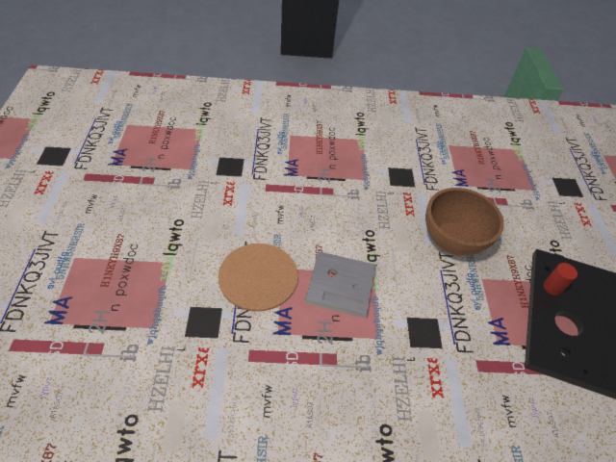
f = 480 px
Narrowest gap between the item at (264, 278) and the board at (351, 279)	1.4 cm
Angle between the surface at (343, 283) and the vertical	90 degrees
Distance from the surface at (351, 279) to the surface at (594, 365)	26.9 cm
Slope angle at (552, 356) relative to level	0 degrees
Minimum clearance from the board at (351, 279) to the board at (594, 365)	17.4 cm
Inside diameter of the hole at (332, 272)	1.1 cm
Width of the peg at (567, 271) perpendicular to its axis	2.2 cm
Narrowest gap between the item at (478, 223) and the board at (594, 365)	5.7 cm
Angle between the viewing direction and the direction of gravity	39 degrees
